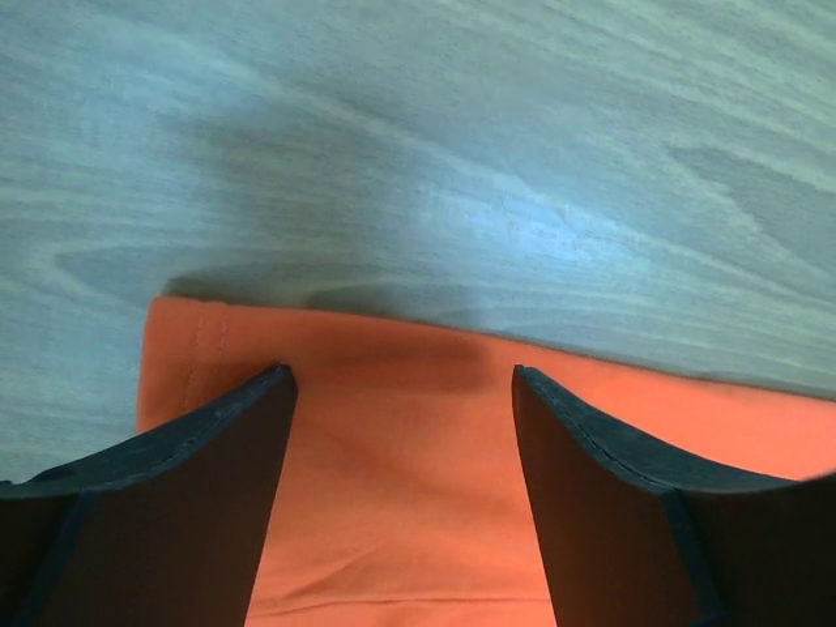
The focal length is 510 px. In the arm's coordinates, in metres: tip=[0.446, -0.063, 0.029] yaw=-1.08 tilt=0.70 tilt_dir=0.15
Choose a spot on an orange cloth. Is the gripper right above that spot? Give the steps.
Orange cloth: pixel (401, 525)
Spot straight below the gripper: (393, 365)
Error right in the picture: about 0.002 m
Error up in the picture: about -0.059 m
Picture right, in the arm's axes = (cos(yaw), sin(yaw)) = (cos(-1.08), sin(-1.08)) = (0.471, -0.882)
Picture up, in the arm's axes = (-sin(yaw), cos(yaw)) = (0.882, 0.471)
Move = error right * picture right + error up * picture up = 0.002 * (0.471, -0.882) + (-0.059) * (0.882, 0.471) = (-0.051, -0.030) m
Goal = tip + move = (0.446, -0.063) + (-0.051, -0.030) = (0.395, -0.093) m
Distance to move = sqrt((-0.051)^2 + (-0.030)^2) = 0.059 m
Lined up (within 0.02 m)? 0.059 >= 0.02, so no
